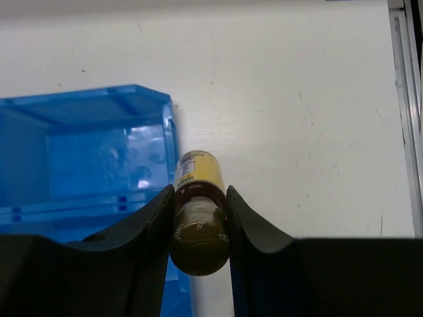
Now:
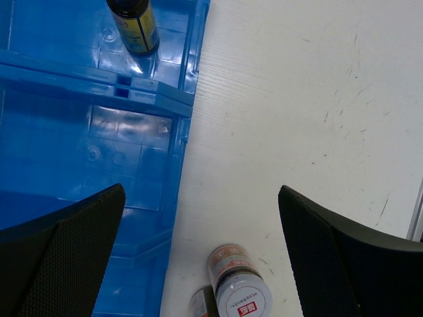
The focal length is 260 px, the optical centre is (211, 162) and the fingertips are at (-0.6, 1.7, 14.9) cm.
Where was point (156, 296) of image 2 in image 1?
out of view
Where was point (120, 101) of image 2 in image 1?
[123, 214]
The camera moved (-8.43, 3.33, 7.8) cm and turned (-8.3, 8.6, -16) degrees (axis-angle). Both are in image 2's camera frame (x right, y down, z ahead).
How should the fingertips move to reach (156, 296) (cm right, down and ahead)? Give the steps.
In image 1: out of view, so can't triangulate
Estimated depth ≈ 30.5 cm
Right of the camera ≈ -6.6 cm
Down from the camera ≈ 15.9 cm
Offset = (right, down, depth) - fingertips = (-6.6, 15.9, 30.5) - (-0.6, 1.7, 14.9) = (-6.0, 14.2, 15.6) cm
Between the fingers? no
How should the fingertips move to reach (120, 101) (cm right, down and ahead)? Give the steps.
In image 1: (123, 214)
Lens distortion: small
Without the rotation = (123, 214) rotated by (8.3, -8.6, 16) degrees = (72, 145)
Disparity in x = 72 - 120 = -48 px
Pixels from centre = 72 - 211 = -139 px
Depth = (focal length × move right - pixels from centre × move ahead) / disparity = (260 × (-8.43) - (-139) × 7.8) / (-48) = (-2191.8 - (-1084.2)) / (-48) = -1107.6 / (-48) = 23.1 cm
Right of the camera = (x - centre x) × depth / focal length = (120 - 211) × 23.1 / 260 = -8.1 cm
Down from the camera = (y - centre y) × depth / focal length = (101 - 162) × 23.1 / 260 = -5.4 cm
Offset = (right, down, depth) - fingertips = (-8.1, -5.4, 23.1) - (-0.6, 1.7, 14.9) = (-7.5, -7.1, 8.2) cm
Between the fingers? no
